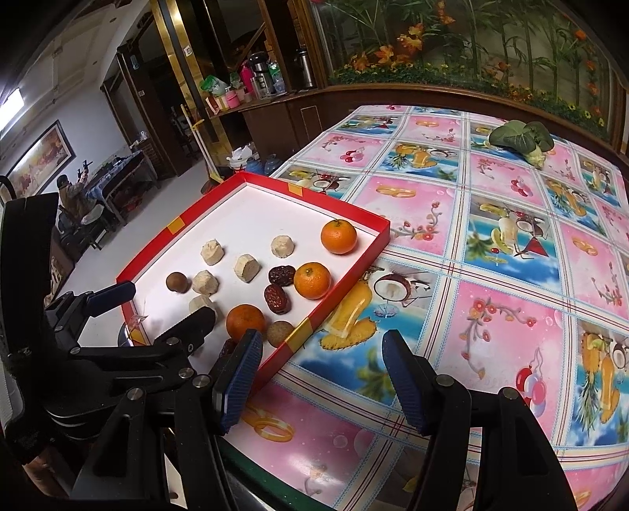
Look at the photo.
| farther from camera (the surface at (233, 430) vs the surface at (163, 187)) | the surface at (163, 187) |
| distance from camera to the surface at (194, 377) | 7 centimetres |
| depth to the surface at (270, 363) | 17 centimetres |
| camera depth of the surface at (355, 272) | 21 centimetres |
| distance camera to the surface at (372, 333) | 19 centimetres |
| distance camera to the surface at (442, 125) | 42 centimetres |
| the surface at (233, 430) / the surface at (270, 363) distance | 7 centimetres |
